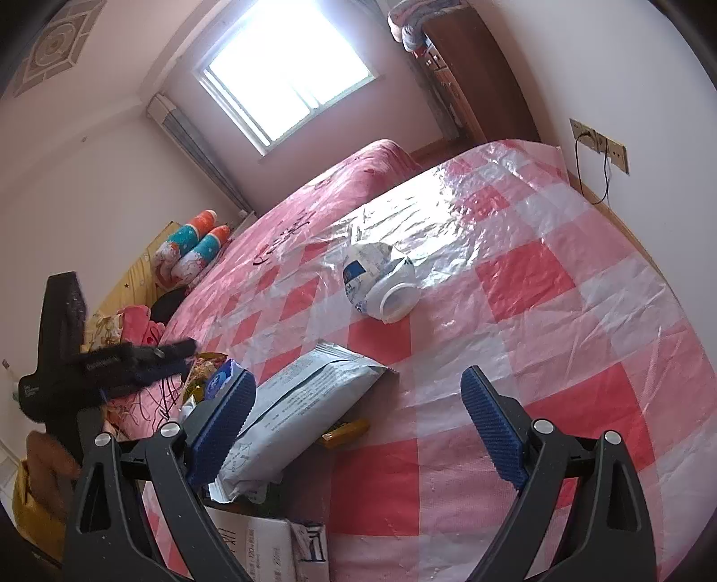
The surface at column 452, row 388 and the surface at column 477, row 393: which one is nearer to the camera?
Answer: the surface at column 477, row 393
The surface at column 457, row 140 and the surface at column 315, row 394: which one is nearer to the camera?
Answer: the surface at column 315, row 394
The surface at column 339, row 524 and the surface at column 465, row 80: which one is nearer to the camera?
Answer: the surface at column 339, row 524
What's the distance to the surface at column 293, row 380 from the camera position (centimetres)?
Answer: 17.9 centimetres
